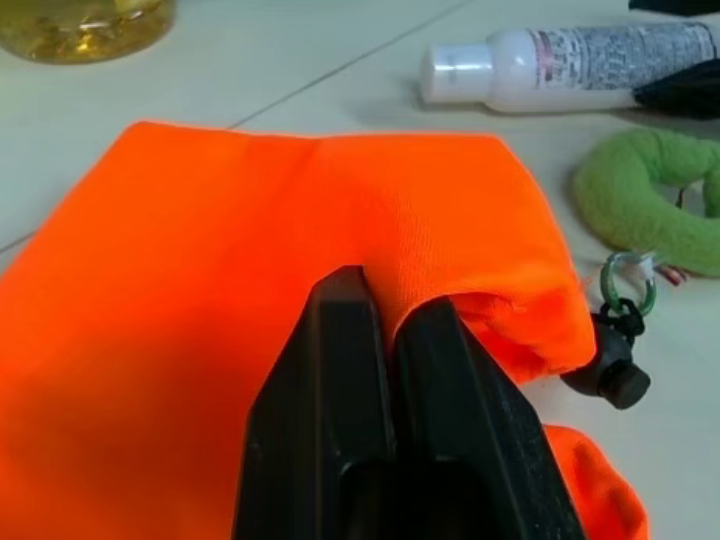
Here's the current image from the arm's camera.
Please verify whether the lens is less than 30 cm from pixel x=199, y=199. Yes or no? yes
How far from the camera would you say pixel x=382, y=388 is? In cm, please. 6.7 cm
the camera and pixel x=416, y=441 less than 8 cm apart? Yes or no? yes
Which object has the greater depth, pixel x=10, y=258 or pixel x=688, y=182? pixel x=688, y=182
What's the camera's distance to pixel x=36, y=241? In cm, please. 18.1 cm
What's the camera's distance to pixel x=655, y=421? In cm, please. 17.5 cm
